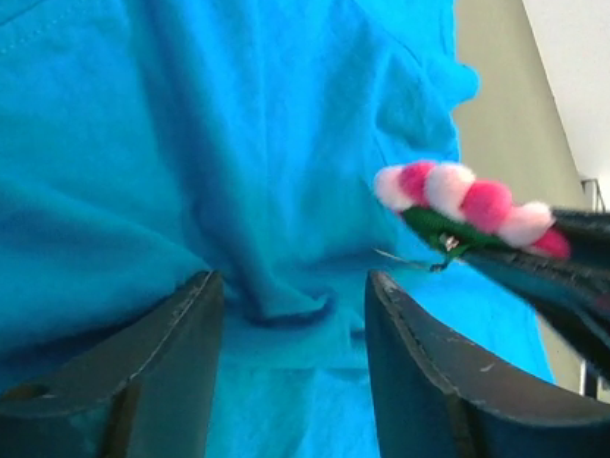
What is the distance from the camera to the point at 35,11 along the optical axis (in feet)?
0.385

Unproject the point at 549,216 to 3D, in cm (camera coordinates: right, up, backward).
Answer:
(7.6, 0.4, -18.0)

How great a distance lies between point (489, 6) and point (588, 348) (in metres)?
0.282

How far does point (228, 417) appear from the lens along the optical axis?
0.504ft

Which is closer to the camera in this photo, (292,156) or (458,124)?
(292,156)

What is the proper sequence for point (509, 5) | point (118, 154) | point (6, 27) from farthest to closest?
1. point (509, 5)
2. point (118, 154)
3. point (6, 27)

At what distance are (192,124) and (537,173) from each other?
371 mm

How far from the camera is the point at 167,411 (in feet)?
0.312

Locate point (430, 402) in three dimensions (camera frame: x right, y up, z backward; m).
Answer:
(0.017, -0.024, -0.081)

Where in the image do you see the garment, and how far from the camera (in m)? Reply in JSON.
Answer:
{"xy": [28, 137], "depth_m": 0.114}

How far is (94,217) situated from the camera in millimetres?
124

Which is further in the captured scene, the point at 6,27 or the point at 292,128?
the point at 292,128

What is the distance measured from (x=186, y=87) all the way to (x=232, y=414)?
8.8 centimetres

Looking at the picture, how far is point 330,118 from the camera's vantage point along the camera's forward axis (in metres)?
0.208

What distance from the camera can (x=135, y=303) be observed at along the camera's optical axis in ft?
0.429

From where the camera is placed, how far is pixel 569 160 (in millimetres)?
559

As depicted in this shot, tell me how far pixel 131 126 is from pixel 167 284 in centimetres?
3.9

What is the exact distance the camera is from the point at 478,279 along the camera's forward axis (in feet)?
1.045
